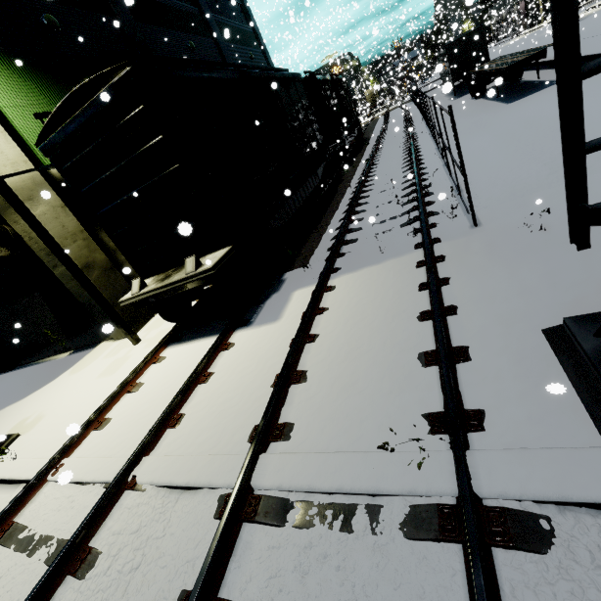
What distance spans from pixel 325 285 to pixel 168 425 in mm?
3695

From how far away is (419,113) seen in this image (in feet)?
83.9

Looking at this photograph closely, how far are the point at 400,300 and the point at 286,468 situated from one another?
9.41 feet

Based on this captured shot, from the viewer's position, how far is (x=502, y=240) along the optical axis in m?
4.94

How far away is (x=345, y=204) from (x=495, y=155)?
488 cm

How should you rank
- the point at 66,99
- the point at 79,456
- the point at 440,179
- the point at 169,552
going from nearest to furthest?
the point at 169,552 → the point at 79,456 → the point at 66,99 → the point at 440,179

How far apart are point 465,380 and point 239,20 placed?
1153 inches

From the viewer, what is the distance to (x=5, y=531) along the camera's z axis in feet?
14.7

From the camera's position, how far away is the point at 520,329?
3.39 m

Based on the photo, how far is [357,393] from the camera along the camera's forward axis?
12.0 feet

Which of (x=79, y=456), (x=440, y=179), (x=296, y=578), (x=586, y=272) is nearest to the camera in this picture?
(x=296, y=578)

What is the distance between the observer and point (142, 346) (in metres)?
8.32

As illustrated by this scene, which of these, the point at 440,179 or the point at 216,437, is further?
the point at 440,179

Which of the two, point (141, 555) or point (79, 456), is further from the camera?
point (79, 456)

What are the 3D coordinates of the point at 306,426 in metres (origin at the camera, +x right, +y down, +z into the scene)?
(0.08, 1.44, 3.61)

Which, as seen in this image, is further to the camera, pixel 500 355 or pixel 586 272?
pixel 586 272

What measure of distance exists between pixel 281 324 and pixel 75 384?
625cm

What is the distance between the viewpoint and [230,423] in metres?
4.24

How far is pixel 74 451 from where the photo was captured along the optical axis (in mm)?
5468

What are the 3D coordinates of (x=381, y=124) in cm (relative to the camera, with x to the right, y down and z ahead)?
(813, -1762, 3110)

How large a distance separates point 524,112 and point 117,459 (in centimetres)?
1752

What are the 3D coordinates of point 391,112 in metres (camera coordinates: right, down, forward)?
(11.62, -24.11, 39.64)

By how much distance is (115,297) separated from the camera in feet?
30.3
